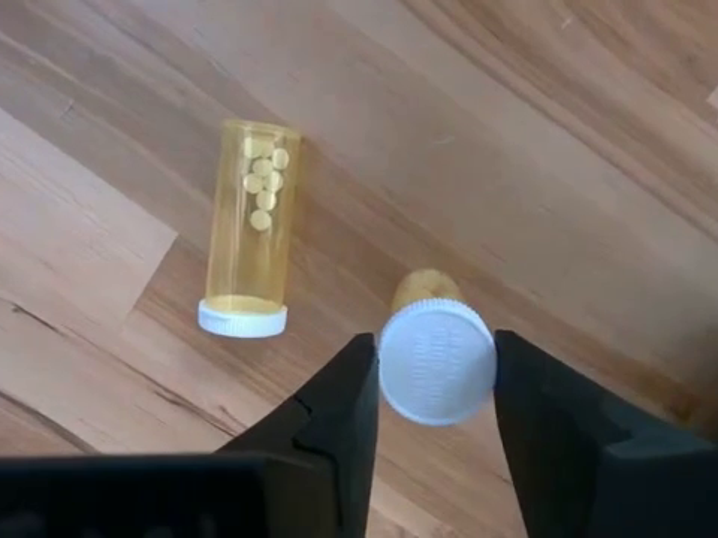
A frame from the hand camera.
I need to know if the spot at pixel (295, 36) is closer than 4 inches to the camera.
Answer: No
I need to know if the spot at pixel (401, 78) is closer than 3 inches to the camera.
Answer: No
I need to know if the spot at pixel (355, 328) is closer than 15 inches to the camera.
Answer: Yes
